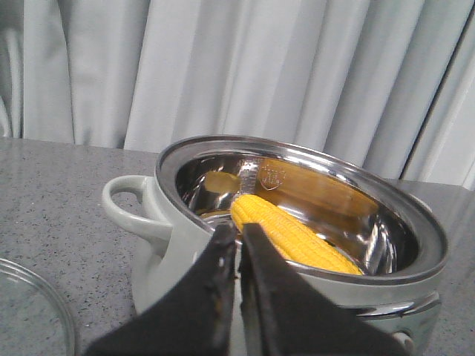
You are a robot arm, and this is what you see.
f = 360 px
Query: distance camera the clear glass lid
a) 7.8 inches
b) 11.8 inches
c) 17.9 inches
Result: b)
